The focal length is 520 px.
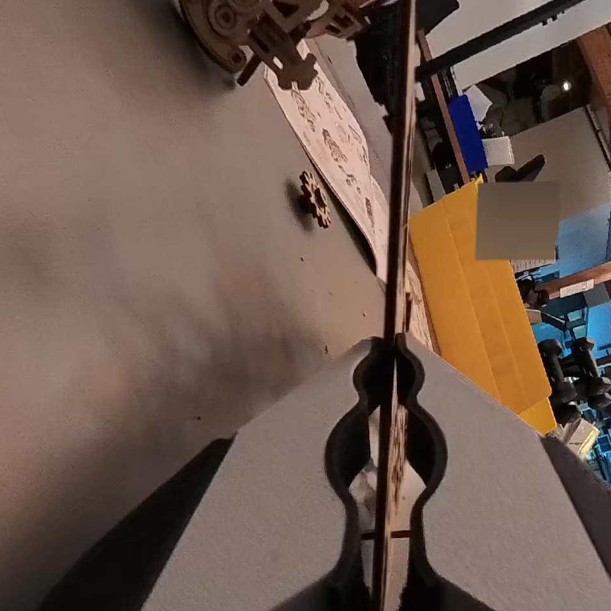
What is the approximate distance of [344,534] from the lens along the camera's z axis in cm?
7.3

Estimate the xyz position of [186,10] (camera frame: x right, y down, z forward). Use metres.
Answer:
(-0.038, -0.104, 0.220)

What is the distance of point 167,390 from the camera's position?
0.441 ft

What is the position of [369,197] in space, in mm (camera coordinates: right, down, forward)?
(55, -78, 415)

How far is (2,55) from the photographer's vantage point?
0.132 meters

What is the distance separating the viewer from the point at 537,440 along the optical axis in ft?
0.282

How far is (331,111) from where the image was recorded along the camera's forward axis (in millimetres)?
413

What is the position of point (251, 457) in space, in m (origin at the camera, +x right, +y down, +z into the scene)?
(-0.008, 0.028, 0.091)

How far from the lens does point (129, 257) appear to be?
142 millimetres

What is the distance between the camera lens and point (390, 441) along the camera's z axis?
5.42 inches

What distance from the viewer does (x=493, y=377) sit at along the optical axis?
0.521m

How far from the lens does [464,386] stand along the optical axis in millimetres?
104
